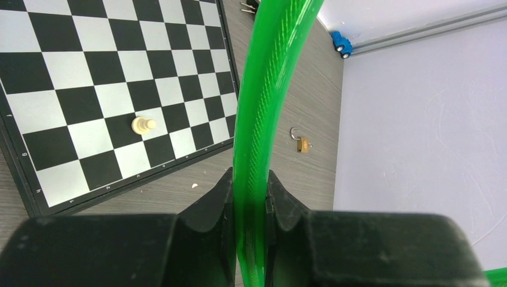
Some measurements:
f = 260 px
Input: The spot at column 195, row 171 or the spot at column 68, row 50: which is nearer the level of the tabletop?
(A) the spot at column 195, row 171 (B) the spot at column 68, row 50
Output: (A)
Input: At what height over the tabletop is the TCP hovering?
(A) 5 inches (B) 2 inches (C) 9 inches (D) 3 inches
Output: (C)
